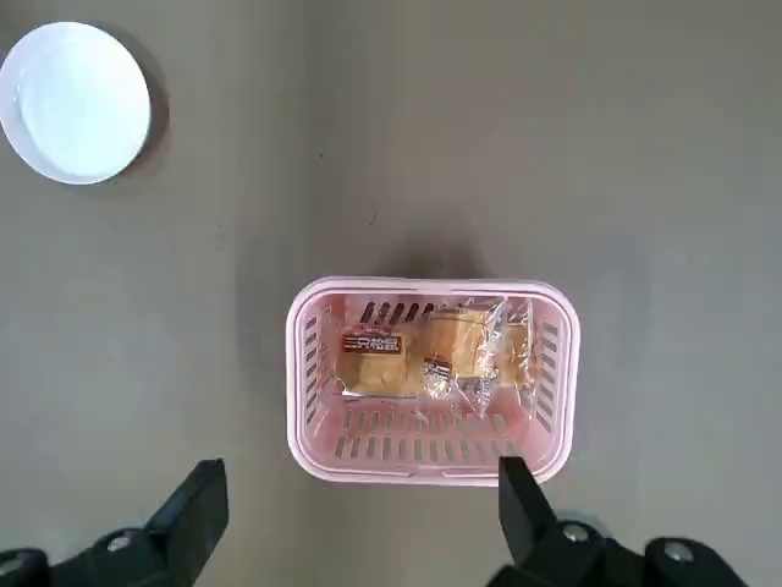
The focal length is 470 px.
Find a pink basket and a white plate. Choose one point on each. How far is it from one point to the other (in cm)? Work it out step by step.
Pink basket: at (343, 439), depth ~ 52.0 cm
White plate: at (75, 94), depth ~ 56.9 cm
Gap across the image ~ 52.1 cm
Depth gap = 56.9 - 52.0 = 4.9 cm
Straight-line distance = sqrt(gap across the image**2 + depth gap**2) = sqrt(52.1**2 + 4.9**2) = 52.3 cm
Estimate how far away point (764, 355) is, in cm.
58.3
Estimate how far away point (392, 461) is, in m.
0.49
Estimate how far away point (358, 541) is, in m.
0.64
